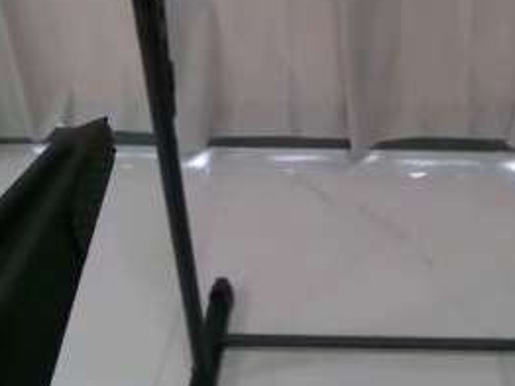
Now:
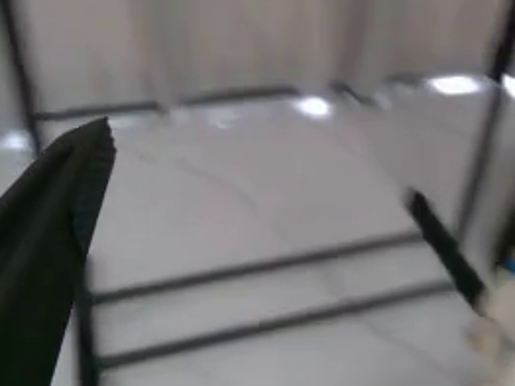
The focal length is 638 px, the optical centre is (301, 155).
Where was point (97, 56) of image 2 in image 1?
[292, 83]
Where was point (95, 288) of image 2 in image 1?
[232, 329]
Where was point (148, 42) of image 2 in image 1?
[345, 72]
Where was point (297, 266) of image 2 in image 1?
[474, 354]
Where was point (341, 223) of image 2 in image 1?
out of view
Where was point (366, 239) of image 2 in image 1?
out of view
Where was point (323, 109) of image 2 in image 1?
out of view
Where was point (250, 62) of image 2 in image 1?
[460, 107]
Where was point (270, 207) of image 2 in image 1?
[454, 275]
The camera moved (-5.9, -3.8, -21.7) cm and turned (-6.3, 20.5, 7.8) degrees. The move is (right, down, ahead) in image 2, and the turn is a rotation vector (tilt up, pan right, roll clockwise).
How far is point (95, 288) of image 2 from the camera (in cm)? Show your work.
In image 1: (232, 329)
Lens distortion: small
With the camera's turn undone = (232, 329) rotated by (6.3, -20.5, -7.8) degrees = (9, 294)
Disparity in x = 9 − 95 = -86 px
Pixels from centre = 9 − 301 = -292 px
Depth = (focal length × move right − pixels from centre × move ahead) / disparity = (638 × (-5.9) − (-292) × (-21.7)) / (-86) = (-3764.2 − 6336.4) / (-86) = -10100.6 / (-86) = 117.4 cm
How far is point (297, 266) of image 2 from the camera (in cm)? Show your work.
In image 1: (474, 354)
Lens distortion: small
With the camera's turn undone = (474, 354) rotated by (6.3, -20.5, -7.8) degrees = (260, 265)
Disparity in x = 260 − 297 = -37 px
Pixels from centre = 260 − 301 = -41 px
Depth = (focal length × move right − pixels from centre × move ahead) / disparity = (638 × (-5.9) − (-41) × (-21.7)) / (-37) = (-3764.2 − 889.7) / (-37) = -4653.9 / (-37) = 125.8 cm
